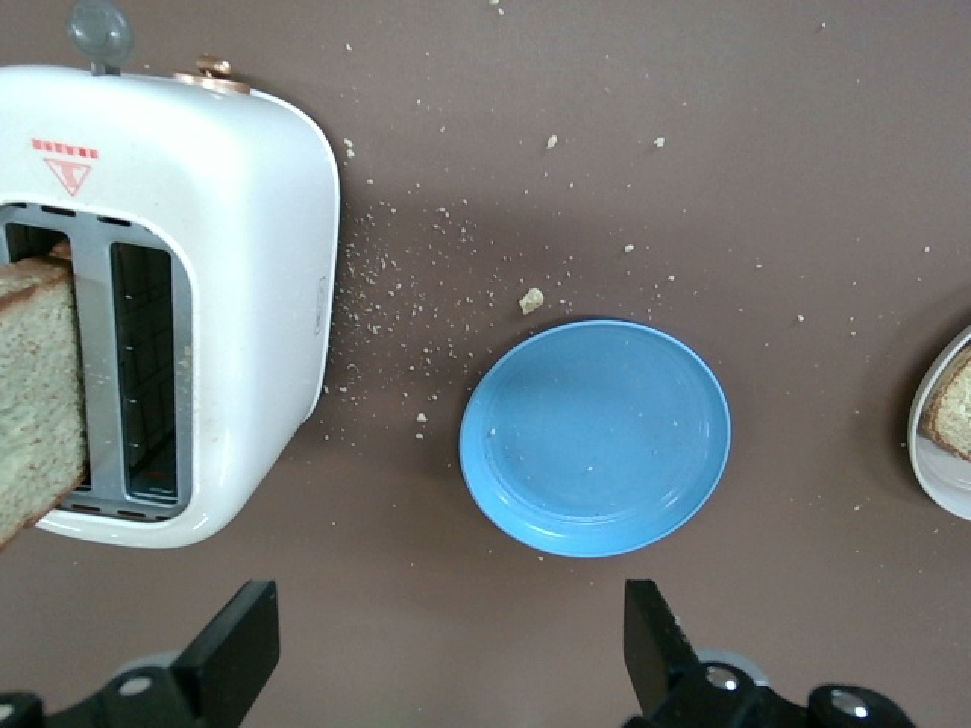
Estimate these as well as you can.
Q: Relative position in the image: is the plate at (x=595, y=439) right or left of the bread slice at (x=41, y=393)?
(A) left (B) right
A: (B) right
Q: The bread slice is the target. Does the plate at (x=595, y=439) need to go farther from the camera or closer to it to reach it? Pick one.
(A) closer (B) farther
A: (A) closer
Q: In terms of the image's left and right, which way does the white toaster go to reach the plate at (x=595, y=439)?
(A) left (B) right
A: (B) right
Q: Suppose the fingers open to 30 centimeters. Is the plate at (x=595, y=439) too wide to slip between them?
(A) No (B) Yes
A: (A) No
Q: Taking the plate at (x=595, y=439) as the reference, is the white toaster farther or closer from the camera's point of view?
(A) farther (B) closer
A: (B) closer
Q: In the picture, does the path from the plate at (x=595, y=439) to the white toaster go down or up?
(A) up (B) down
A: (A) up
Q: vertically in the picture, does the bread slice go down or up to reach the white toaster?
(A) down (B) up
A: (B) up
